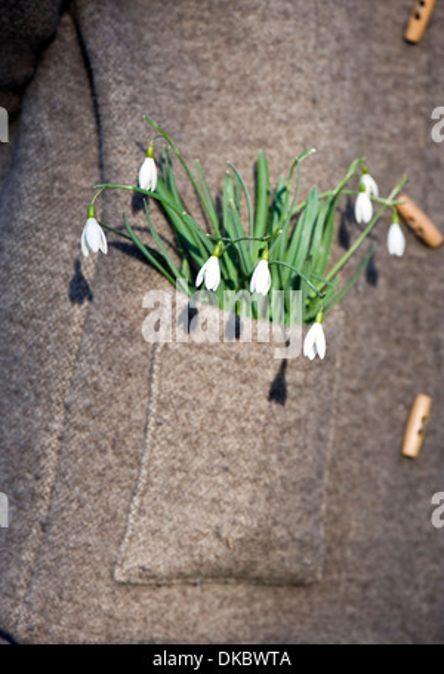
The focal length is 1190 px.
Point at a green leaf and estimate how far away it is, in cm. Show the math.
Position in the image: (230, 230)
Endpoints: (225, 174), (234, 286)
Size in the image = sqrt((234 - 225)**2 + (286 - 174)**2) = 112 px
Actual size ~ 7.2 cm
Distance = focal length * actual size / size in the image = 1190 * 7.2 / 112 = 76.5 cm
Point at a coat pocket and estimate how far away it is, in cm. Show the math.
Position in the image: (233, 465)
Endpoints: (191, 581), (336, 311)
Size in the image = sqrt((336 - 191)**2 + (581 - 311)**2) = 306 px
Actual size ~ 19.4 cm
Distance = focal length * actual size / size in the image = 1190 * 19.4 / 306 = 75.4 cm
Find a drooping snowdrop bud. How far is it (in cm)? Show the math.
Position in the image: (92, 234)
Endpoints: (91, 205), (93, 252)
Size in the image = sqrt((93 - 91)**2 + (252 - 205)**2) = 47 px
Actual size ~ 2.8 cm
Distance = focal length * actual size / size in the image = 1190 * 2.8 / 47 = 70.9 cm
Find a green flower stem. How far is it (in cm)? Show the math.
Position in the image: (185, 168)
Endpoints: (147, 116), (218, 225)
Size in the image = sqrt((218 - 147)**2 + (225 - 116)**2) = 130 px
Actual size ~ 7.9 cm
Distance = focal length * actual size / size in the image = 1190 * 7.9 / 130 = 72.3 cm
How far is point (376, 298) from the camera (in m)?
0.856
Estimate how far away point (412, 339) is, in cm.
87.1
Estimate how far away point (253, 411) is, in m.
0.754
